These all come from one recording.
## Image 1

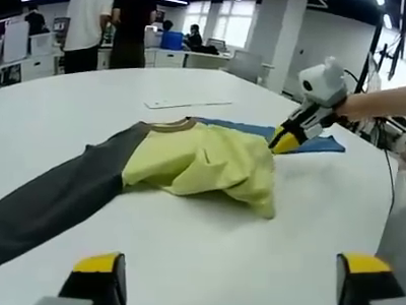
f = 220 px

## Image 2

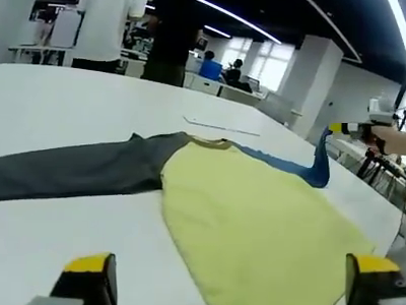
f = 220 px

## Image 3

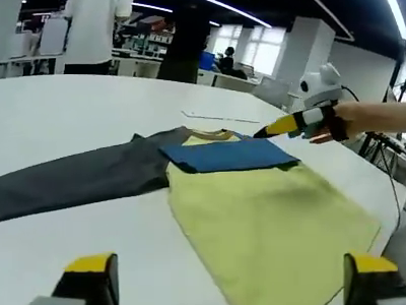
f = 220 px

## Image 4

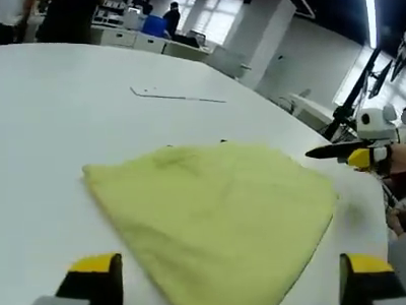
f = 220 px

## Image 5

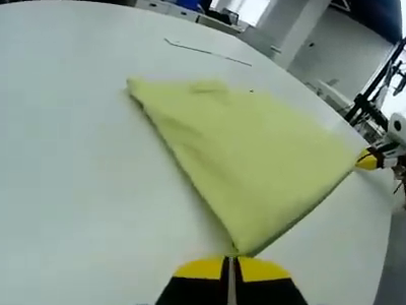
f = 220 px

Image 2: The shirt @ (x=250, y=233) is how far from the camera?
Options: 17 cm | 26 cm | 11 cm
26 cm
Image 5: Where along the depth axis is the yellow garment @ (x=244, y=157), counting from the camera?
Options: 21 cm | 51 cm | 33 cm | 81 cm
21 cm
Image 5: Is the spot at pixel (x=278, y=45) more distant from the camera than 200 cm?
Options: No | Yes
Yes
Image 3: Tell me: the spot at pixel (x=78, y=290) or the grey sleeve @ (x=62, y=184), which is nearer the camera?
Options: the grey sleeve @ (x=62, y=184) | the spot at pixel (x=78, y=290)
the spot at pixel (x=78, y=290)
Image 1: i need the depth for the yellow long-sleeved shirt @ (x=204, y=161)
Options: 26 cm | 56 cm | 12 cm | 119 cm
26 cm
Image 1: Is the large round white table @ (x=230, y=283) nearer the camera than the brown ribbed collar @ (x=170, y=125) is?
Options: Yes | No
Yes
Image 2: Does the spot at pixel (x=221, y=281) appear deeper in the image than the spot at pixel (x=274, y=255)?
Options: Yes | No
No
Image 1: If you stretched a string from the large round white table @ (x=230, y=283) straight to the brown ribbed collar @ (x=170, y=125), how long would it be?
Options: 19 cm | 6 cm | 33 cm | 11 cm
33 cm
